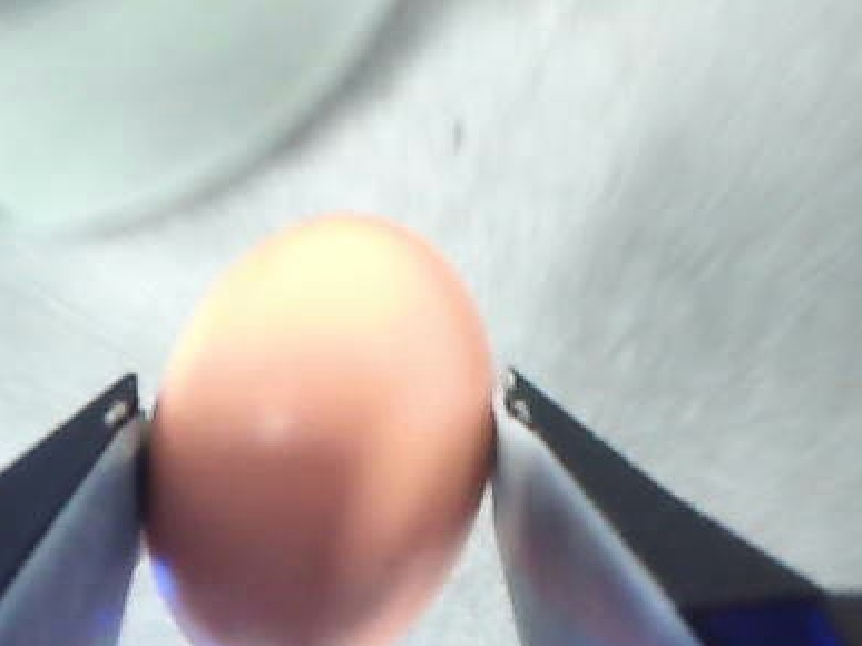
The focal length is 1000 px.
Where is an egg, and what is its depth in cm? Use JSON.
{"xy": [324, 437], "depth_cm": 10.7}
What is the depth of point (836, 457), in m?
0.266
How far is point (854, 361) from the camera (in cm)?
27.1
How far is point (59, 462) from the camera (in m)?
0.103
